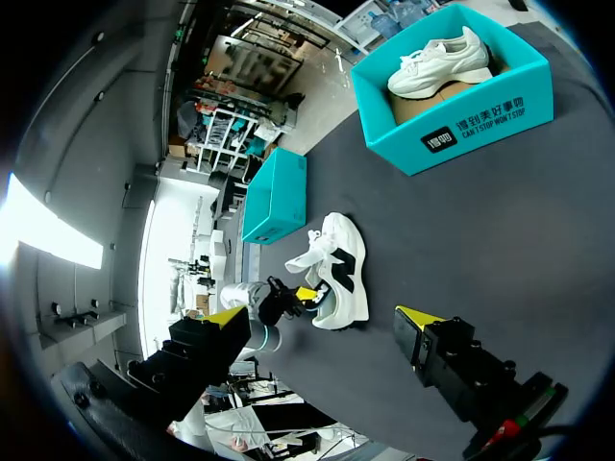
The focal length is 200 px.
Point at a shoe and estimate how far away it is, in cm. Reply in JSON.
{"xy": [336, 254], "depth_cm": 44.8}
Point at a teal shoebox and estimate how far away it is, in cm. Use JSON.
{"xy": [468, 124], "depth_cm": 21.8}
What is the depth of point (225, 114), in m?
2.705
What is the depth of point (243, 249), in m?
1.449
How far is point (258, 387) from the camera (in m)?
1.999
